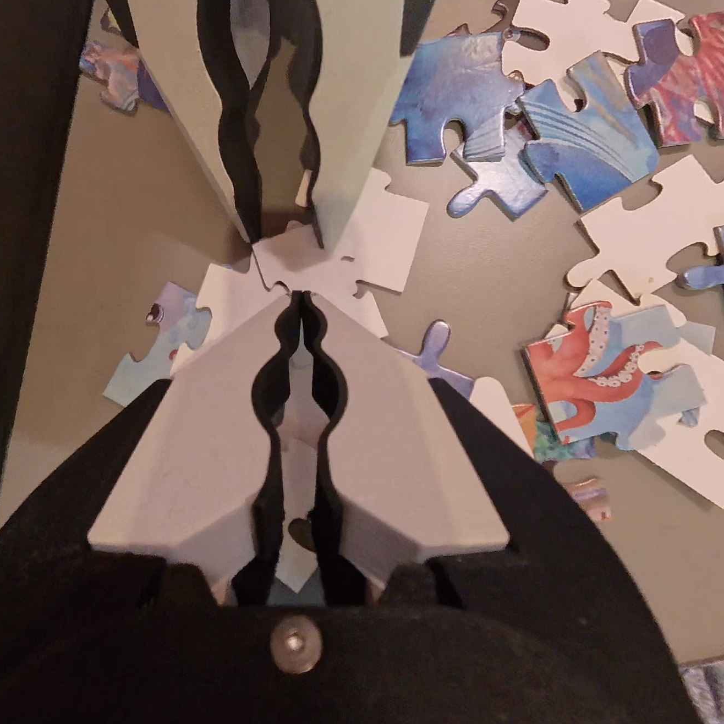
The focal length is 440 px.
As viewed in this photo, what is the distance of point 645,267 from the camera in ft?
0.549

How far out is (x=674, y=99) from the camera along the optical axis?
0.171m

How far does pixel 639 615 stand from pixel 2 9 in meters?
0.236

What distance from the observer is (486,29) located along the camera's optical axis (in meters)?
0.170

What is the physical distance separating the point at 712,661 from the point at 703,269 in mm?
125

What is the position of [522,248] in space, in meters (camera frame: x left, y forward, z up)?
(-0.055, 0.165, 0.041)

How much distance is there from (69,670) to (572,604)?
6.0 cm

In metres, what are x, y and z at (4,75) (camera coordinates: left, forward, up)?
(0.126, 0.133, 0.101)

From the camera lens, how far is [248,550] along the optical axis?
7.2 centimetres

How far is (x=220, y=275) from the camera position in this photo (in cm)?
15.4

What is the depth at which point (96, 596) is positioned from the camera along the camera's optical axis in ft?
0.179

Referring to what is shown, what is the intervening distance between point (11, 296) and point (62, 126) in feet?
0.224

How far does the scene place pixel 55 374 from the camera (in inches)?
5.76

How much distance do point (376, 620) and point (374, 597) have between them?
4.17 inches

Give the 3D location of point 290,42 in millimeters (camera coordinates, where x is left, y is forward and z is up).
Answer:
(29, 162, 124)

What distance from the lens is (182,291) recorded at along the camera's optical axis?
0.498 ft

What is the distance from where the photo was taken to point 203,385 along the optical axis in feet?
0.291
